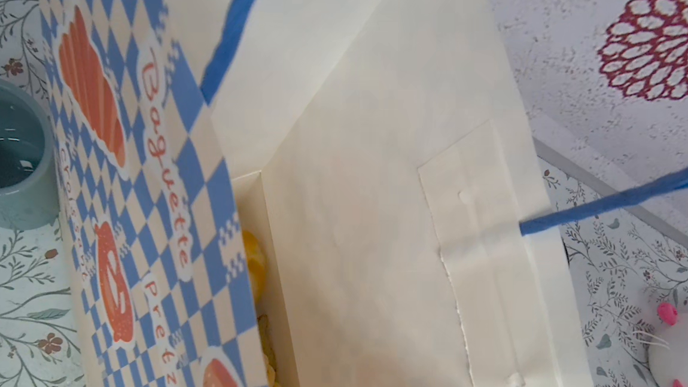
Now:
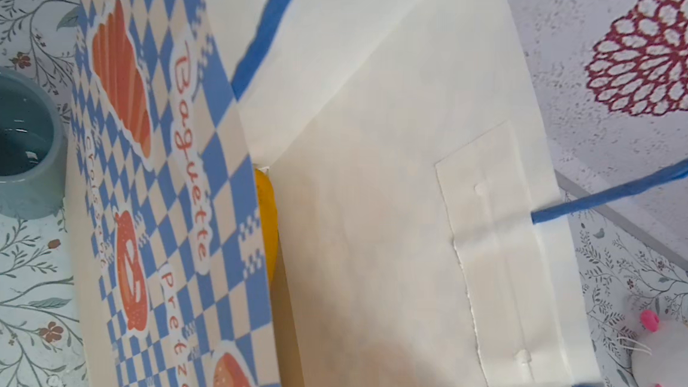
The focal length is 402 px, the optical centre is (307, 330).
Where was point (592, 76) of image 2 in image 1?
[605, 60]
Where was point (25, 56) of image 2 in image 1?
[17, 62]
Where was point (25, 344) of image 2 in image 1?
[24, 356]
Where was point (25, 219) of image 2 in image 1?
[21, 229]
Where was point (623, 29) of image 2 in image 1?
[638, 10]
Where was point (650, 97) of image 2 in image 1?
[667, 81]
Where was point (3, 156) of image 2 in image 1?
out of view
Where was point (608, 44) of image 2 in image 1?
[622, 26]
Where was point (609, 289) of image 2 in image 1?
[624, 281]
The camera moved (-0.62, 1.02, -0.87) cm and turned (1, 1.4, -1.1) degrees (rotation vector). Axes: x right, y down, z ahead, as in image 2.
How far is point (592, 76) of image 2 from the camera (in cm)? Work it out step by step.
Same point in image 1: (605, 60)
Lens distortion: small, but non-square pixels can throw off triangulation
Depth ≈ 47.9 cm
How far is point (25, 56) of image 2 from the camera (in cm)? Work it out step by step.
Same point in image 1: (17, 62)
Lens distortion: small, but non-square pixels can throw off triangulation
Depth ≈ 34.3 cm
